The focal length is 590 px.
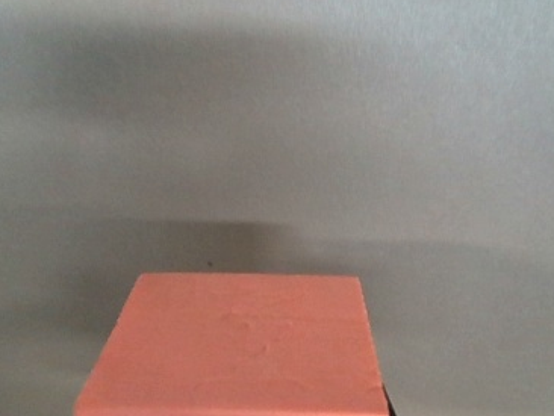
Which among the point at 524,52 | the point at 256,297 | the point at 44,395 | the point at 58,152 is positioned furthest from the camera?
the point at 44,395

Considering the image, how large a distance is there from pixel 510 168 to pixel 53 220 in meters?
0.177

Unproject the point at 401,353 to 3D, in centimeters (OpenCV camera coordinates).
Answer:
(5.1, 5.9, 24.0)

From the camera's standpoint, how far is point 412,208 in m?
0.223

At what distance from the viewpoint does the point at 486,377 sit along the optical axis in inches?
9.51

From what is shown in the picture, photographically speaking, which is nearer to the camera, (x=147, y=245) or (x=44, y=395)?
(x=147, y=245)

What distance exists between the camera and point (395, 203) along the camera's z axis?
0.222m

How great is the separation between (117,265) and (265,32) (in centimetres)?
10.9

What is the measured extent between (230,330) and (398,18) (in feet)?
0.414

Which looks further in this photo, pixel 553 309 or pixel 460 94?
pixel 553 309

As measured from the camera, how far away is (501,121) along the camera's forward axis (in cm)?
21.1

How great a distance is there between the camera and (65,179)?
0.227 m

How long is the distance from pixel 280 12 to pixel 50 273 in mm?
138

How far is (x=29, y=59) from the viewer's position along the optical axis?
215 mm

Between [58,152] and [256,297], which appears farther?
[58,152]

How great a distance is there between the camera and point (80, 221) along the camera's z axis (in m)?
0.232

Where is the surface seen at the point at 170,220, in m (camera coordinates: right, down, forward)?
(-0.042, 0.005, 0.230)

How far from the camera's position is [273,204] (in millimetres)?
225

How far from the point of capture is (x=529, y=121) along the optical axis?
0.211 meters

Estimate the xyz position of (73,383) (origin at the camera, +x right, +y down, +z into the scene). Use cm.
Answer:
(-8.7, 7.5, 25.4)

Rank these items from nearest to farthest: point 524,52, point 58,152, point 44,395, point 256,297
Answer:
point 256,297, point 524,52, point 58,152, point 44,395

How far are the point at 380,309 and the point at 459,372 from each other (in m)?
0.044

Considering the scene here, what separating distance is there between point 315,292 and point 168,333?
0.041m
